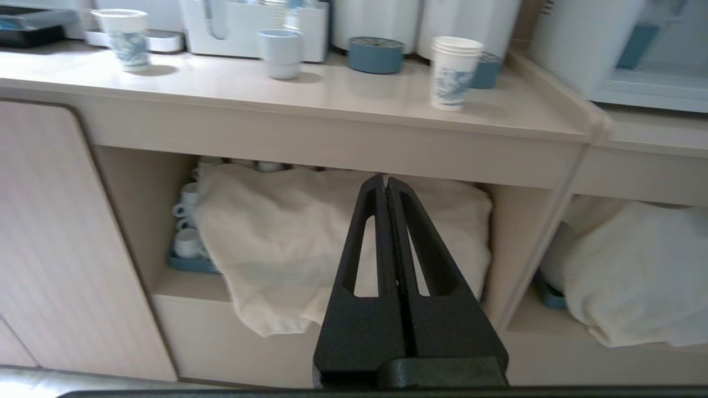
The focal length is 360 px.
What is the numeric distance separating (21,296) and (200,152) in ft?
2.176

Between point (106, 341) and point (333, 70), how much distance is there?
2.978ft

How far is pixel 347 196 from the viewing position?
0.847 m

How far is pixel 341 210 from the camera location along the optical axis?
0.819 m

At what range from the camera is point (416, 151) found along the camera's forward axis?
1.915ft

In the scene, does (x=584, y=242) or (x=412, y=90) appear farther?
(x=584, y=242)

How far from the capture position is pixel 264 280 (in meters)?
0.860

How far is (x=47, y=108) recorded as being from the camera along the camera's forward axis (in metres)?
0.569

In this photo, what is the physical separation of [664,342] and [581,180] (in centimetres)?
56.7

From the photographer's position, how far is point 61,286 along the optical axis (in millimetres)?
823

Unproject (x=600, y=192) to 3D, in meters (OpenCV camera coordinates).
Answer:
(0.416, -0.017, 0.606)

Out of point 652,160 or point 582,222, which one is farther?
point 582,222

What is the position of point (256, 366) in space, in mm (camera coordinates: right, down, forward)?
(-271, 454, 989)

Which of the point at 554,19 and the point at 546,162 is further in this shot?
the point at 554,19

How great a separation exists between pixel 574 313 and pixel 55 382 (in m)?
1.434

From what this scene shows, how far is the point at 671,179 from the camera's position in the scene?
0.577 meters

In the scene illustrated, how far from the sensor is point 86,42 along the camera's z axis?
77.3 centimetres

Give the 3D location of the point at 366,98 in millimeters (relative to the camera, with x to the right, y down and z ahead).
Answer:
(20, -173, 602)

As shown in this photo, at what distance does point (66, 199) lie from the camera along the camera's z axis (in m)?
0.674

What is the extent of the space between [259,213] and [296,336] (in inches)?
12.59

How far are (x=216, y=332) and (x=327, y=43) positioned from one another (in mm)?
748
